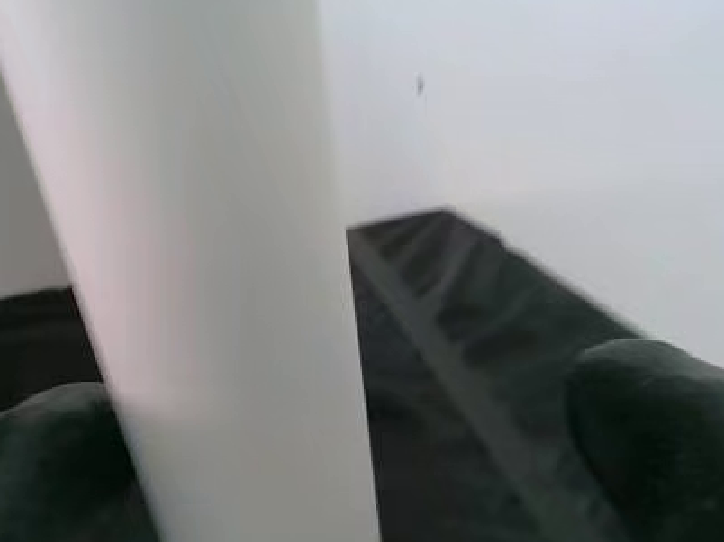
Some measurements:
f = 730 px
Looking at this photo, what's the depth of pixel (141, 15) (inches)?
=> About 2.5 inches.
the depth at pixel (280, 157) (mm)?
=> About 74 millimetres.
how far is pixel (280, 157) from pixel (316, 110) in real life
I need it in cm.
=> About 0.7 centimetres.
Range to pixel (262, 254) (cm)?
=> About 7.6 centimetres.
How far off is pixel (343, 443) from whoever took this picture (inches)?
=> About 3.6 inches.
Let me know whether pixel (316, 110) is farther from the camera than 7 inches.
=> No.
